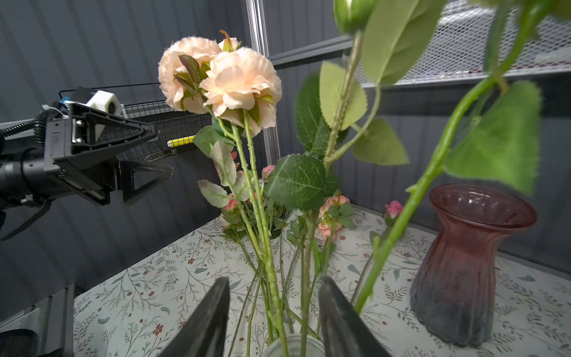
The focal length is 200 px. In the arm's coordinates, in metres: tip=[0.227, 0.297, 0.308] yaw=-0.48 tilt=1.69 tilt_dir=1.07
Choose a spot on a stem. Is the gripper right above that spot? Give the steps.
Stem: at (340, 115)
Spot straight below the gripper: below the picture
Gap right in the picture ≈ 0.053 m
Gap up in the picture ≈ 0.066 m
Picture right, in the arm's axes = (cos(yaw), sin(yaw)) = (cos(-0.48), sin(-0.48)) = (0.887, -0.462)
Picture up, in the arm's axes = (-sin(yaw), cos(yaw)) = (0.462, 0.887)
Move = gap right * picture right + gap up * picture up = 0.053 * (0.887, -0.462) + 0.066 * (0.462, 0.887) = (0.078, 0.034) m
Goal = tip + move = (0.227, 0.297) + (0.078, 0.034) = (0.305, 0.331) m
Distance to move = sqrt(0.078^2 + 0.034^2) = 0.085 m
Lined up (within 0.02 m)? 0.085 >= 0.02, so no
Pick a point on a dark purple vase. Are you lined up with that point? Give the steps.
Dark purple vase: at (482, 214)
Spot straight below the gripper: below the picture
Gap right in the picture ≈ 0.283 m
Gap up in the picture ≈ 0.170 m
Picture right, in the arm's axes = (cos(yaw), sin(yaw)) = (cos(-0.48), sin(-0.48)) = (0.887, -0.462)
Picture up, in the arm's axes = (-sin(yaw), cos(yaw)) = (0.462, 0.887)
Move = gap right * picture right + gap up * picture up = 0.283 * (0.887, -0.462) + 0.170 * (0.462, 0.887) = (0.330, 0.020) m
Goal = tip + move = (0.227, 0.297) + (0.330, 0.020) = (0.557, 0.317) m
Distance to move = sqrt(0.330^2 + 0.020^2) = 0.331 m
Lined up (within 0.02 m)? 0.331 >= 0.02, so no
